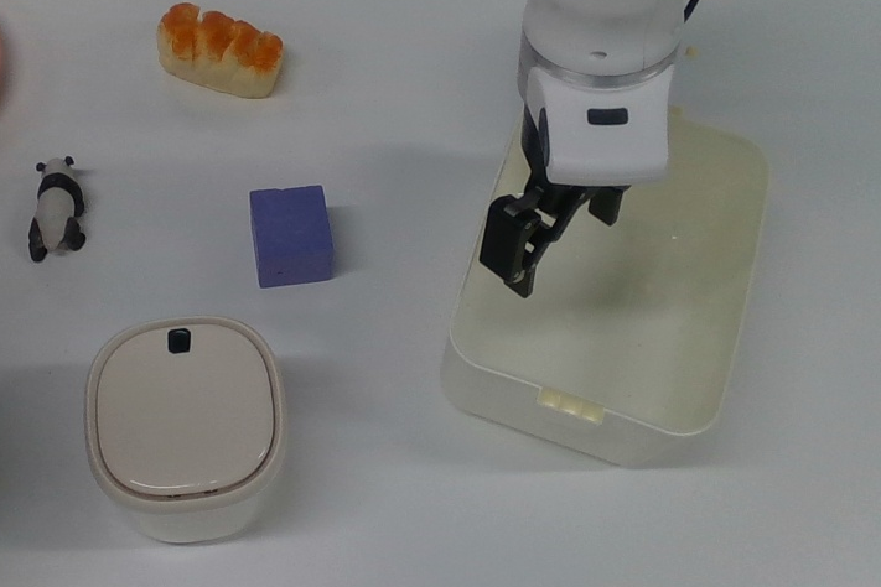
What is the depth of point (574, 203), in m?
0.715
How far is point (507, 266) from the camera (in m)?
0.723
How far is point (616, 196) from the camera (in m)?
0.787
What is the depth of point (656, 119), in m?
0.603
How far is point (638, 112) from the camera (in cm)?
60.4
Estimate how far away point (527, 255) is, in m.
0.739
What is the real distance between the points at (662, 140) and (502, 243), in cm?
14.4
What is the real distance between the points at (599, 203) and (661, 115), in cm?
20.9
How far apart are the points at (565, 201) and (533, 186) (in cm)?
2.5
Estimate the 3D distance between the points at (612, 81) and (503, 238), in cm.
14.3
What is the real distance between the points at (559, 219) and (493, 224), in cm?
4.6
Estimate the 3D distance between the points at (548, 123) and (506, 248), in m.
0.125
